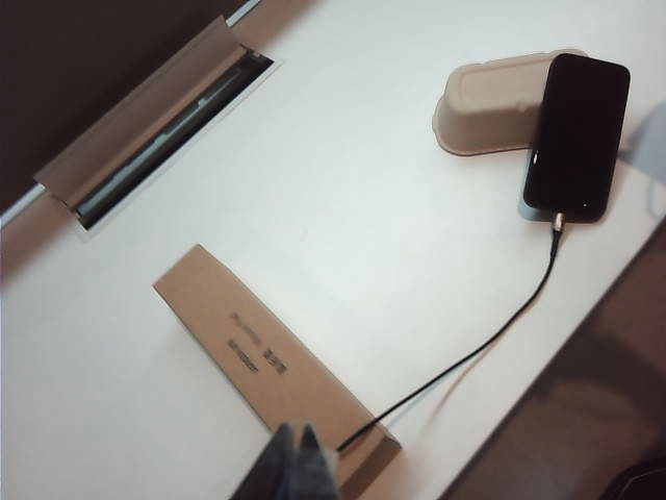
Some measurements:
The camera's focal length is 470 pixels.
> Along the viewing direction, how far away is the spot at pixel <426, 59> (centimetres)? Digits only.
65.0
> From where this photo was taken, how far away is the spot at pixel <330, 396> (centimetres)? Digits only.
39.9
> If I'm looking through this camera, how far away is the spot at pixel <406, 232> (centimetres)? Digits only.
53.1
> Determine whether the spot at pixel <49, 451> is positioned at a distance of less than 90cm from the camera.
Yep
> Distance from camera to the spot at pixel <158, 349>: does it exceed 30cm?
Yep
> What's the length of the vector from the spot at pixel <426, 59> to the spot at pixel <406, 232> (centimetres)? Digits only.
27.3
